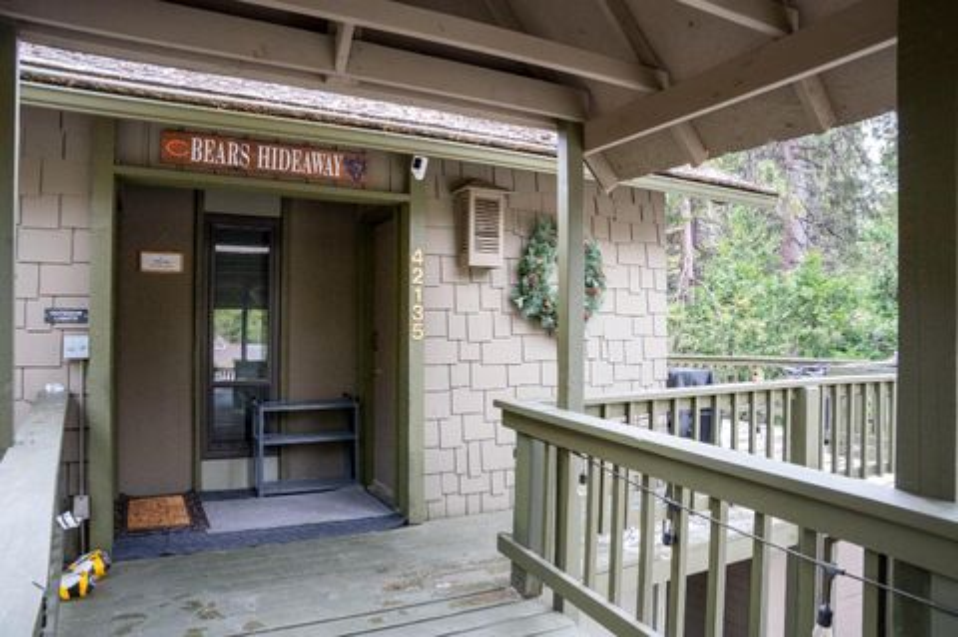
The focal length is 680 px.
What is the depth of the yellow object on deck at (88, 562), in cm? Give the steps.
Edges: (66, 567), (110, 567)
Real span ~ 22.3 cm
Apparent span = 110 - 66 = 44 px
Distance = focal length * real span / apparent span = 680 * 22.3 / 44 = 344.6 cm
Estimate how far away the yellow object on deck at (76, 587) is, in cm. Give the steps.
Edges: (59, 585), (94, 585)
Real span ~ 16.8 cm
Apparent span = 94 - 59 = 35 px
Distance = focal length * real span / apparent span = 680 * 16.8 / 35 = 326.4 cm
